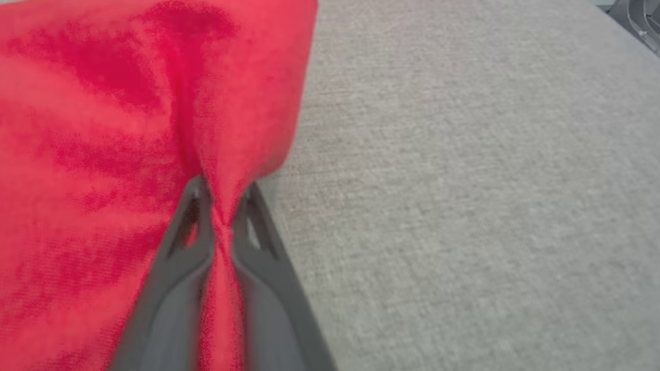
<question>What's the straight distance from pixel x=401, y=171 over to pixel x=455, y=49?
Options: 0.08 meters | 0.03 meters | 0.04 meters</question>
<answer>0.08 meters</answer>
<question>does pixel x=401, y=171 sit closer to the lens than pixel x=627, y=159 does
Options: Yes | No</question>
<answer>Yes</answer>
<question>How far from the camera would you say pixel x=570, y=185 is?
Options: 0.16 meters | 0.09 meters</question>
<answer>0.16 meters</answer>
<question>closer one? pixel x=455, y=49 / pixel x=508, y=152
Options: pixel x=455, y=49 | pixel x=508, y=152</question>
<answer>pixel x=508, y=152</answer>
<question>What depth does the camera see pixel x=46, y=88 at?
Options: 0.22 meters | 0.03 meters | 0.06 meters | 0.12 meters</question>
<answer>0.12 meters</answer>
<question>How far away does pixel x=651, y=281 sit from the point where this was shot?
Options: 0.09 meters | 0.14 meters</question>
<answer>0.14 meters</answer>
